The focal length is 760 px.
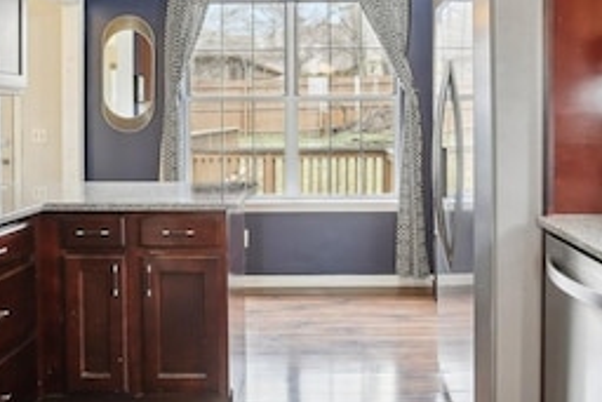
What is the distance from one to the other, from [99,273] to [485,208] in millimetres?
1544

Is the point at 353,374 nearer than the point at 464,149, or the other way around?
the point at 464,149

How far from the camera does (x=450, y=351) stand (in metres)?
3.19

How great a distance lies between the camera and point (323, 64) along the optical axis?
17.6ft

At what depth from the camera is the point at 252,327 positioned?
4469 mm

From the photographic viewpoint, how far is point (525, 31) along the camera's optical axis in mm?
2451

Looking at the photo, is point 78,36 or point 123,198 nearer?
point 123,198

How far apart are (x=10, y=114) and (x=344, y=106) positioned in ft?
7.38

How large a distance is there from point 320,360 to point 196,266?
1.07 m

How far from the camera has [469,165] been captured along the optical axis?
9.00ft

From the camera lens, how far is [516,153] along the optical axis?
251cm

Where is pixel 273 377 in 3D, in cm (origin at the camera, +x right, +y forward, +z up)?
(-12, 364, -80)

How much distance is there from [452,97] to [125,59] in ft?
9.66

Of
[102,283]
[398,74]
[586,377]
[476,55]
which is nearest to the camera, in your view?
[586,377]

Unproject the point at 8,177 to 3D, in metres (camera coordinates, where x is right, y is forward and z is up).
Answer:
(-1.90, 5.02, 0.17)

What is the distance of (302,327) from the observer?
175 inches

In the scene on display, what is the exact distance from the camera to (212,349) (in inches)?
123

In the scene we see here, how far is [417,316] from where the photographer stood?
4669 mm

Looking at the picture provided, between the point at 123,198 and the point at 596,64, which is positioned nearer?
the point at 596,64

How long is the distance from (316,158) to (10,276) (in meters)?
2.94

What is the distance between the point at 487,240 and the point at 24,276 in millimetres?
1725

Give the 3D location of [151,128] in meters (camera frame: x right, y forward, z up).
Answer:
(-1.03, 5.31, 0.52)

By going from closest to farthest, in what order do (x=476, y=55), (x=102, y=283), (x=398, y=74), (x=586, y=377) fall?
(x=586, y=377) < (x=476, y=55) < (x=102, y=283) < (x=398, y=74)
